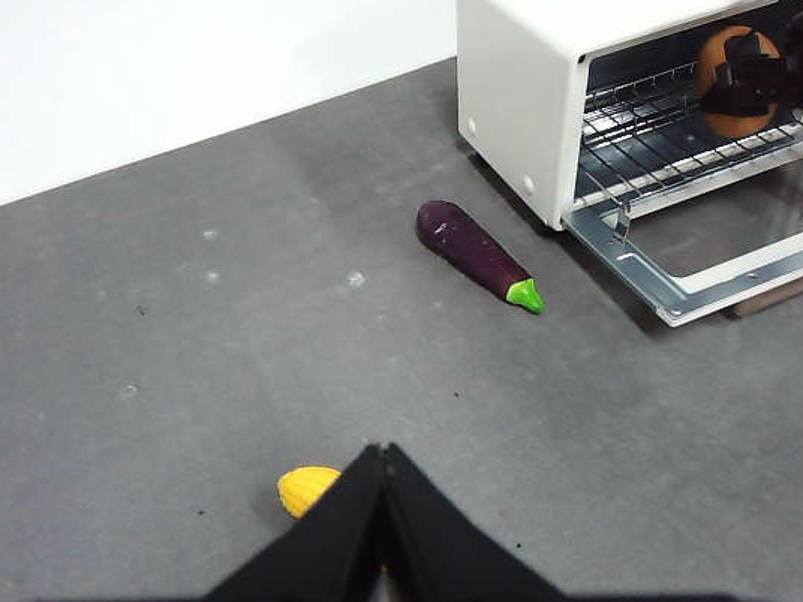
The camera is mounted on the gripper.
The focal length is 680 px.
- estimated width of the small purple eggplant: 38 millimeters
